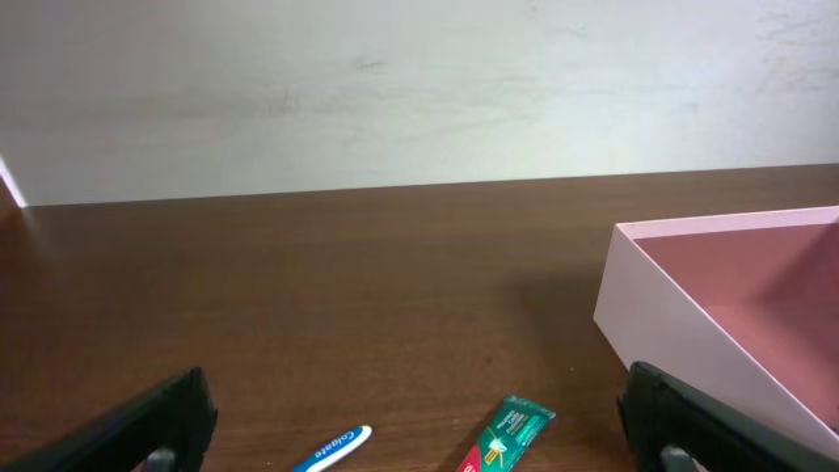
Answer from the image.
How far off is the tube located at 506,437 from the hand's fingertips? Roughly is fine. Something like 0.19 m.
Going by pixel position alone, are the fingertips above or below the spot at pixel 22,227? In the photo, the fingertips are below the spot at pixel 22,227.
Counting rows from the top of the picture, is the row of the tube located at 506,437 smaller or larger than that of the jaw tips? The row number is larger for the tube located at 506,437.
